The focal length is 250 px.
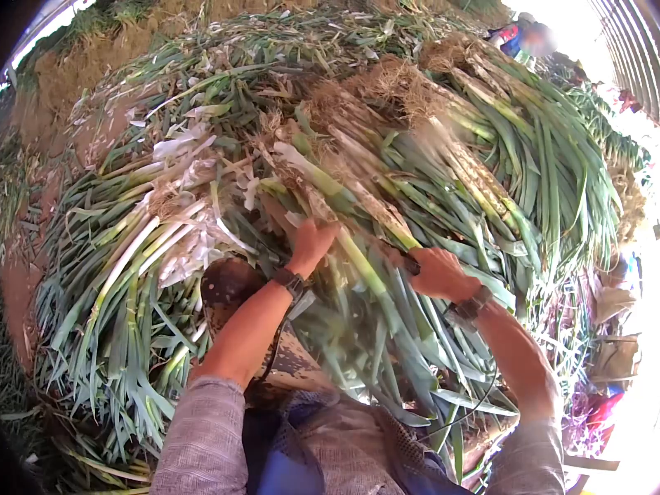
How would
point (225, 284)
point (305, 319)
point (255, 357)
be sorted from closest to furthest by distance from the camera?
point (255, 357) → point (225, 284) → point (305, 319)

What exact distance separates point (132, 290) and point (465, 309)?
77.9cm

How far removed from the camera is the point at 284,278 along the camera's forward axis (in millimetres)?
399

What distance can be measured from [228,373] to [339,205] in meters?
0.416

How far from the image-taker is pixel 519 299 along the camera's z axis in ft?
1.669

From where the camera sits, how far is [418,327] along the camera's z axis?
1.485 feet

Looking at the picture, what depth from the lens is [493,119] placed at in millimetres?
506

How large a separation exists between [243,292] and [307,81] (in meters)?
1.208

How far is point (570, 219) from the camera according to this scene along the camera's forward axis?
45.7cm

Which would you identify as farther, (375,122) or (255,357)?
(375,122)

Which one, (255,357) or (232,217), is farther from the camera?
(232,217)

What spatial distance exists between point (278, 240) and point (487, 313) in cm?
69.8

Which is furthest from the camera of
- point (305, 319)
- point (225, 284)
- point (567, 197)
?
point (305, 319)

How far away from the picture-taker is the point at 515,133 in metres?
0.485

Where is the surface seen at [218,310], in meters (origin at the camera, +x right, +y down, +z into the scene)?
(-0.181, 0.100, 0.373)

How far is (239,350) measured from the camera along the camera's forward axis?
322 millimetres

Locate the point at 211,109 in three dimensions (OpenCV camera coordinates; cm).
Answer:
(-51.5, -59.3, 88.6)

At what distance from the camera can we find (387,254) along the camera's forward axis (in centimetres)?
47.5

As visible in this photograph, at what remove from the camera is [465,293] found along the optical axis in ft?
1.132

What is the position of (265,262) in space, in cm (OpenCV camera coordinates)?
(-21.1, 4.9, 80.6)

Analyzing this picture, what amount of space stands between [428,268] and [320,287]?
0.490 metres

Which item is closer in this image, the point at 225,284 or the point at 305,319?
the point at 225,284

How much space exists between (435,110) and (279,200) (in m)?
0.450
